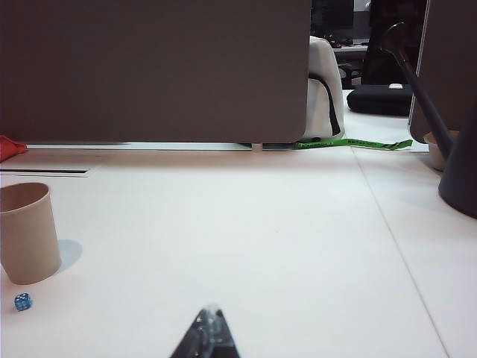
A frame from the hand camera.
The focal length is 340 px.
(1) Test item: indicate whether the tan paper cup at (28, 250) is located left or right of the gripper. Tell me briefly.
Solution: Looks like left.
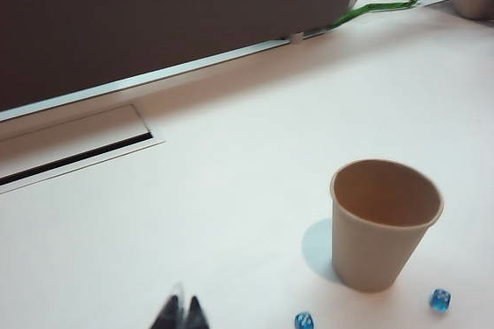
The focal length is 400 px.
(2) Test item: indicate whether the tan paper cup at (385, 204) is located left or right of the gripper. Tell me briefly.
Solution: Looks like right.
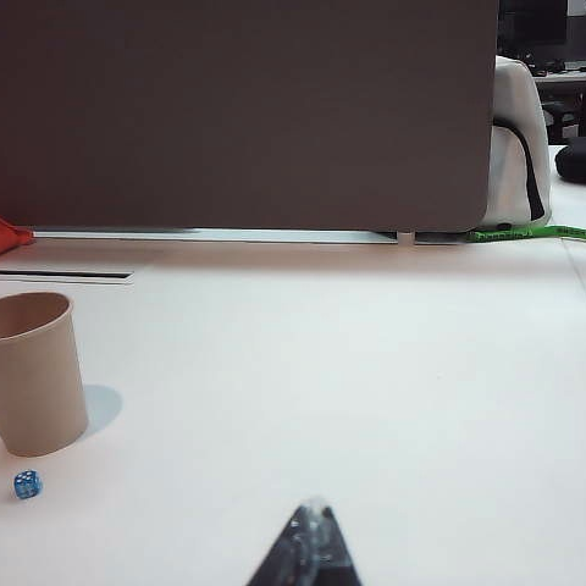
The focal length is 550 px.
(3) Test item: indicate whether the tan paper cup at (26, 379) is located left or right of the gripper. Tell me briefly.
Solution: Looks like left.
